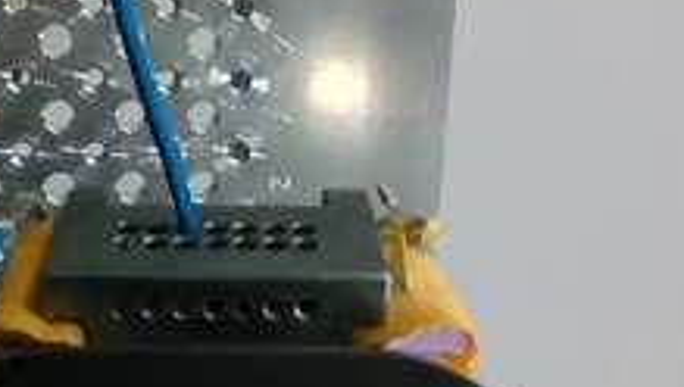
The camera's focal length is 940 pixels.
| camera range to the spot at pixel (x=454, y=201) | 32 cm |
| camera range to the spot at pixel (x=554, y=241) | 34 cm |
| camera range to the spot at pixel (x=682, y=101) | 34 cm |
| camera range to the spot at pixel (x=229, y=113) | 28 cm |
